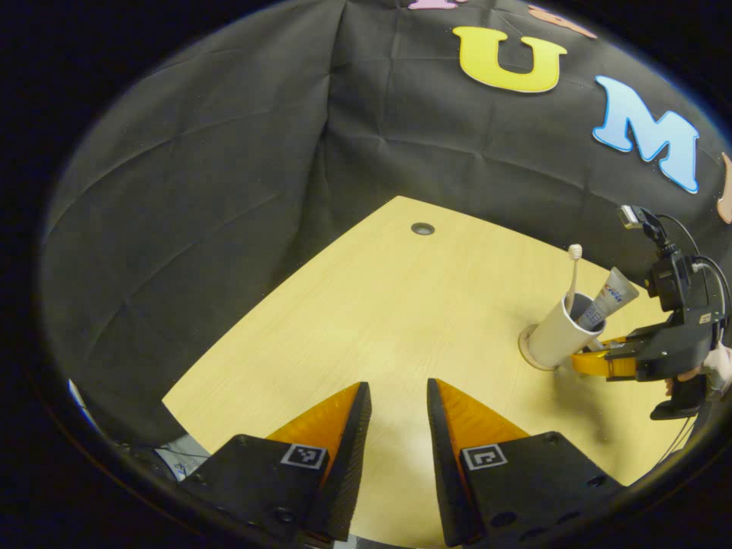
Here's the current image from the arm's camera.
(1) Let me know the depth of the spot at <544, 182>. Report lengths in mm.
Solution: ~531 mm
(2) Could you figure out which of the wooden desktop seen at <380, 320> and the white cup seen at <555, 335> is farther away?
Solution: The wooden desktop
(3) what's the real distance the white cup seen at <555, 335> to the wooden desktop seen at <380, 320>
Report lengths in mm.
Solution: ~281 mm
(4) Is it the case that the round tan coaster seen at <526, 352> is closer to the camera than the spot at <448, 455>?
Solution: No
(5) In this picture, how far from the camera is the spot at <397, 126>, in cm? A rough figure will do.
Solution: ~71 cm
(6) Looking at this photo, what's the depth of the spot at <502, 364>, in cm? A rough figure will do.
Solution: ~31 cm
